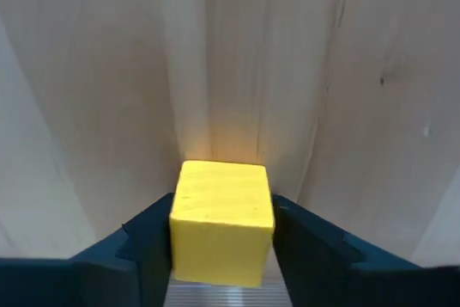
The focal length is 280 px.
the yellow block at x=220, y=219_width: 0.03 m
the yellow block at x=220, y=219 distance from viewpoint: 0.07 m
